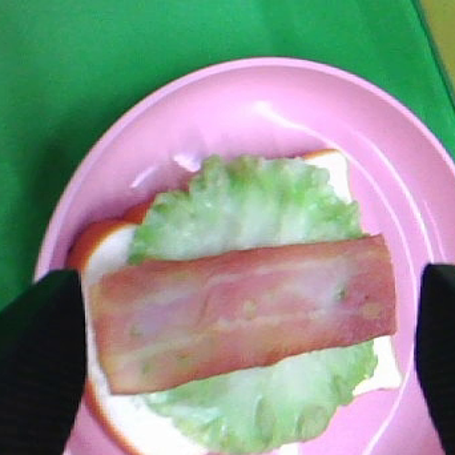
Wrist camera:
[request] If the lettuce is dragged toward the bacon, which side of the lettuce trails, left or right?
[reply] Right
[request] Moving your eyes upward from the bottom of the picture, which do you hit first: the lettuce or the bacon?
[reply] The bacon
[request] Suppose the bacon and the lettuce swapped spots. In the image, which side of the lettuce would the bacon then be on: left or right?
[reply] Right
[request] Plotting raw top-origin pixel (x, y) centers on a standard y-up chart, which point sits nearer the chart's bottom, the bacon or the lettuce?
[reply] The lettuce
